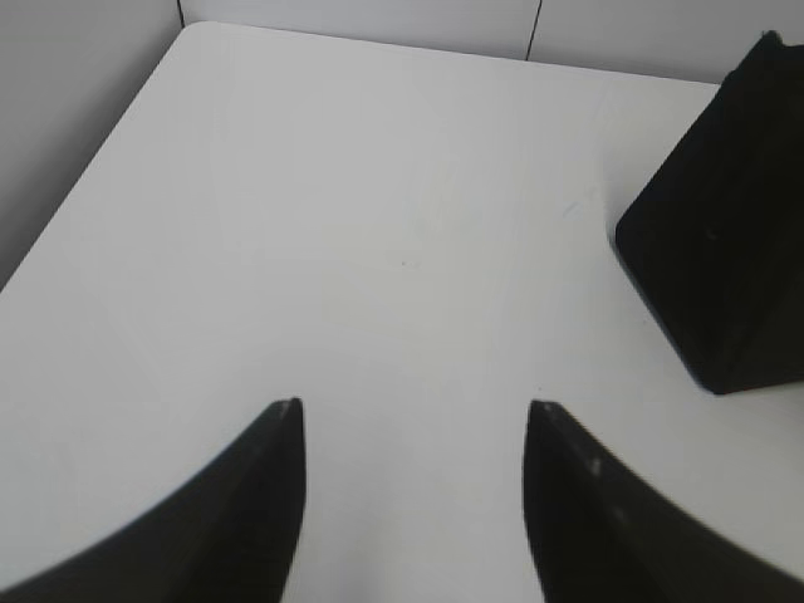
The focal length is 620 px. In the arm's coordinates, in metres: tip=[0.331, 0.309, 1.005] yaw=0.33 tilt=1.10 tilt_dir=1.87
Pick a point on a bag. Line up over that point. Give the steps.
Bag: pixel (729, 251)
Going straight down, the gripper lands: below the picture
Gap right in the picture ≈ 0.215 m
Gap up in the picture ≈ 0.224 m
Picture right, in the arm's axes = (cos(yaw), sin(yaw)) = (cos(0.33), sin(0.33)) = (0.946, 0.324)
Picture up, in the arm's axes = (-sin(yaw), cos(yaw)) = (-0.324, 0.946)
Move = gap right · picture right + gap up · picture up = 0.215 · (0.946, 0.324) + 0.224 · (-0.324, 0.946) = (0.131, 0.282) m
Goal = tip + move = (0.331, 0.309) + (0.131, 0.282) = (0.462, 0.591) m
Length of the move = √(0.131² + 0.282²) = 0.311 m
Lined up already (within 0.02 m)? 0.311 ≥ 0.02, so no
